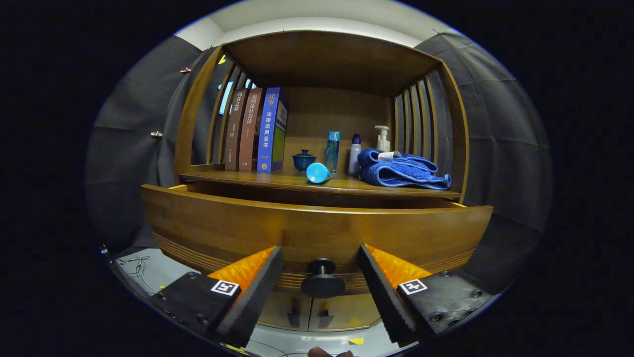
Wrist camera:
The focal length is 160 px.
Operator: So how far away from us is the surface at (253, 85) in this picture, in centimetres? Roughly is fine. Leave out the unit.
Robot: 46
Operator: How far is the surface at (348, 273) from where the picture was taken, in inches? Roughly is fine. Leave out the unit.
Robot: 6
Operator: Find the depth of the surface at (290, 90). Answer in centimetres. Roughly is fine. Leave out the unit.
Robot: 51
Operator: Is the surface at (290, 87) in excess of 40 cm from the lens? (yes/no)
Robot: yes
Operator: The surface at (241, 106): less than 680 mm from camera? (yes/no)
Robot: yes
